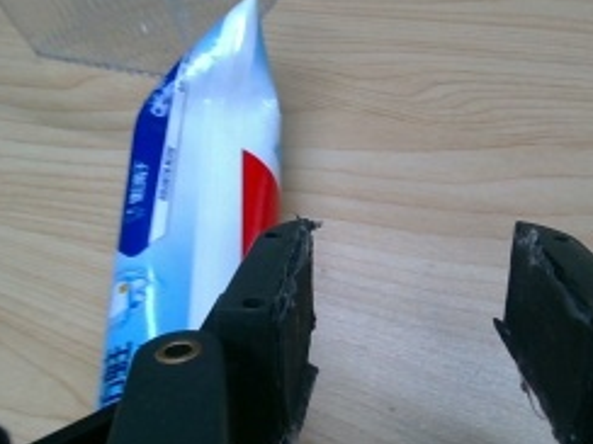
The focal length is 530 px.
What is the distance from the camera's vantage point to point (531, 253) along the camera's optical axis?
0.290ft

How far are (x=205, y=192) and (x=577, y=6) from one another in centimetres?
19.4

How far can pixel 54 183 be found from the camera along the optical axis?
8.48 inches

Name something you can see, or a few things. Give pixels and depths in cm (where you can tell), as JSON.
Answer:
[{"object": "clear box", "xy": [134, 1]}, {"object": "tube", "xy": [193, 197], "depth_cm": 14.8}]

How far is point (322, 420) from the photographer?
13.6cm

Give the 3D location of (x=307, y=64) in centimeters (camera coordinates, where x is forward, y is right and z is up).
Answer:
(23.5, 0.6, 6.9)

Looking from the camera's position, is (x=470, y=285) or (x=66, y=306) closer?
(x=470, y=285)

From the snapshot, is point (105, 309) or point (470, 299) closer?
point (470, 299)

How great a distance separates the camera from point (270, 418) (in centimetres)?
7.7

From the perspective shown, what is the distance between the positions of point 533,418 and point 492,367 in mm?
16

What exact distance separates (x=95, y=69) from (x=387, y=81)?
0.448ft

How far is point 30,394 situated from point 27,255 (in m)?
0.053

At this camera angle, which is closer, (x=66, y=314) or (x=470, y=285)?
(x=470, y=285)

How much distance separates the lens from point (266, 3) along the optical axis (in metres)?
0.264

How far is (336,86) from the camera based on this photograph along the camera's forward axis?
0.727 ft

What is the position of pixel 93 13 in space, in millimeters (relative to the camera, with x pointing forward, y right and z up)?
(222, -78, 82)

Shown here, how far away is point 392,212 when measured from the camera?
0.175m

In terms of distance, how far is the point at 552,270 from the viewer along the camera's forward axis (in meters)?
0.080
